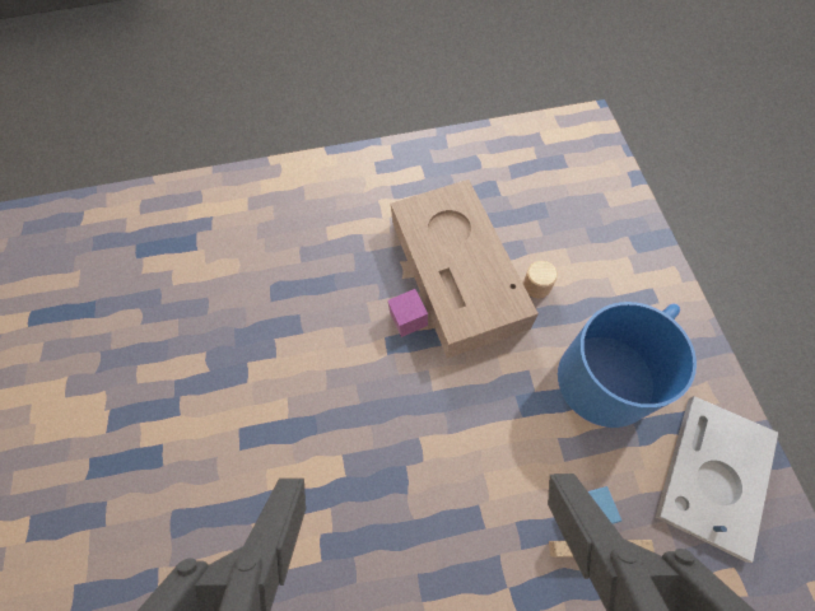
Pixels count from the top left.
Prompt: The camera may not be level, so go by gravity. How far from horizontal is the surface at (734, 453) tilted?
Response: About 0°.

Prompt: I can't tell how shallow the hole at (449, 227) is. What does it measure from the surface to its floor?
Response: About 0.2 inches.

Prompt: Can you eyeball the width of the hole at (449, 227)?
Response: About 1.6 inches.

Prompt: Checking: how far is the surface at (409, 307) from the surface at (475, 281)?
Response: About 2.5 inches.

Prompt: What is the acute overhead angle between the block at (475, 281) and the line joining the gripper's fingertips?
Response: About 72°.

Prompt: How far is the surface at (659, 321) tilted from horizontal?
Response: About 89°.

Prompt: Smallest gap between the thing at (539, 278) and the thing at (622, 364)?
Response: About 2.0 inches.

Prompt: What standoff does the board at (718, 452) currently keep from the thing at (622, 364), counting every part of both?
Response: About 1.0 inches.

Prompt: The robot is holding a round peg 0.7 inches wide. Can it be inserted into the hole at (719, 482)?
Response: Yes.

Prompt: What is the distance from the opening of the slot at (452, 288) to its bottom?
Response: About 0.3 inches.

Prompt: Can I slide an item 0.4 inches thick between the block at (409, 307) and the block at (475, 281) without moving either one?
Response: No.

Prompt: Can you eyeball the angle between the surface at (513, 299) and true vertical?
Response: About 90°.

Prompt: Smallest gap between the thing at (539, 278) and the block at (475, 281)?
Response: About 0.5 inches.

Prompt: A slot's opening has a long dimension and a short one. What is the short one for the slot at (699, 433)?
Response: About 0.3 inches.

